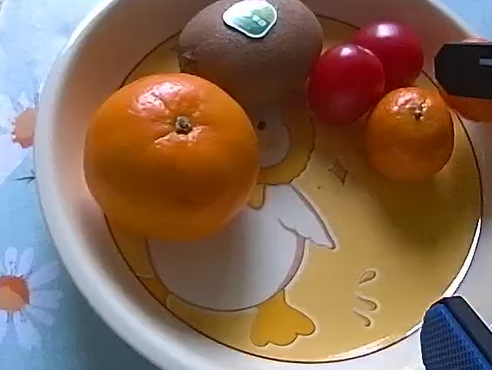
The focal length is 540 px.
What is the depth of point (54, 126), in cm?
18.3
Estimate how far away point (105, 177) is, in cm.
16.4
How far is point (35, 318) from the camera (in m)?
0.179
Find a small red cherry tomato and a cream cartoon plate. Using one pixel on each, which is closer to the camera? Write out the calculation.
Small red cherry tomato: pixel (345, 77), depth ~ 20.3 cm
Cream cartoon plate: pixel (297, 308), depth ~ 18.2 cm
Compare the depths: 18.2 < 20.3
Closer: cream cartoon plate
